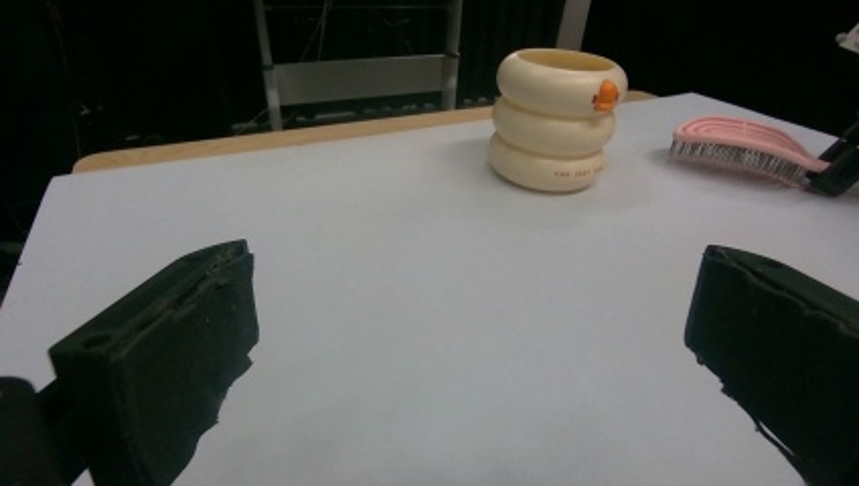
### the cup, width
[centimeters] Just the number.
9.9

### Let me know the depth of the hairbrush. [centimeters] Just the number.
41.4

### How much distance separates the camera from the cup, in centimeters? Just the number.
33.6

